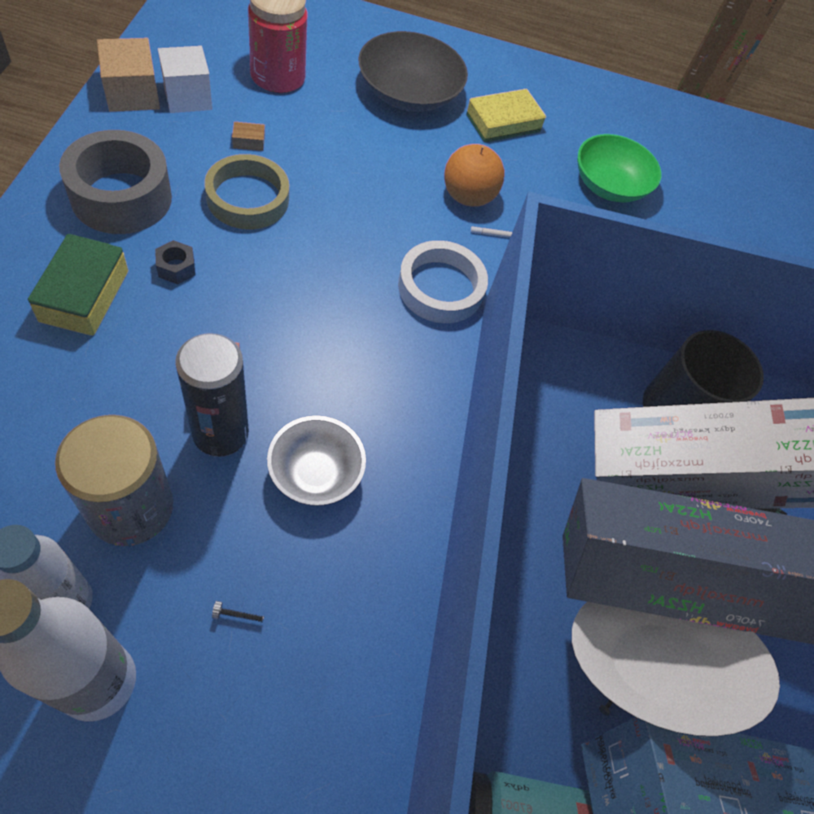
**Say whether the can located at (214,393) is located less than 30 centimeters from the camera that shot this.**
no

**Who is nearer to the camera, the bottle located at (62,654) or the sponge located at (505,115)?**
the bottle

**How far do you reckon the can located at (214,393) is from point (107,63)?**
51.7 centimeters

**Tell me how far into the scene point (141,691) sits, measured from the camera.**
58.6 centimeters

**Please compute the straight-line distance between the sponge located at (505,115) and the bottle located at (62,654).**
81.2 centimeters

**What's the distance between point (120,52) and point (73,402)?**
45.3 centimeters

